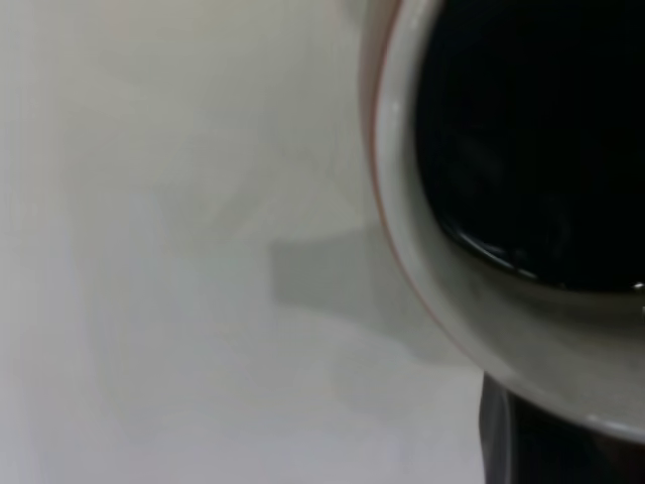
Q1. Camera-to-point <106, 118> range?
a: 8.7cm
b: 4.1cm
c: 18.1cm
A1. c

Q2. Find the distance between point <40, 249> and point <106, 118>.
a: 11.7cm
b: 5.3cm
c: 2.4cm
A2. b

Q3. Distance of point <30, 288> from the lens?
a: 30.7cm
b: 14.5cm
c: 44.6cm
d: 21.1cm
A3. d

